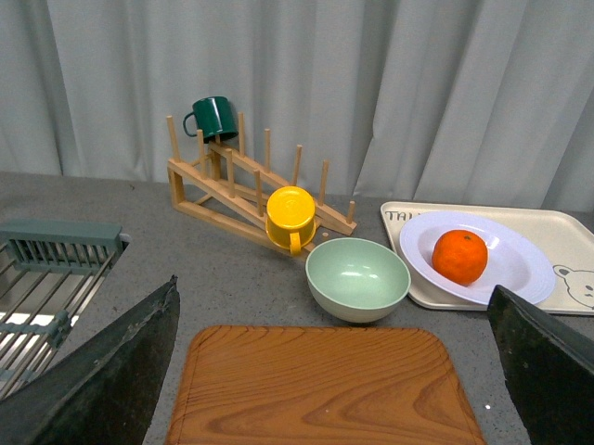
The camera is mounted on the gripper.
Q: Give the horizontal offset in the image from the fingertips to the cutting board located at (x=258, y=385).
A: 50 mm to the left
Q: To aim the TCP right at the cutting board, is that up or down in the image?
A: down
Q: The cutting board: how far in front of the fingers, along the direction the hand points?
A: 175 mm
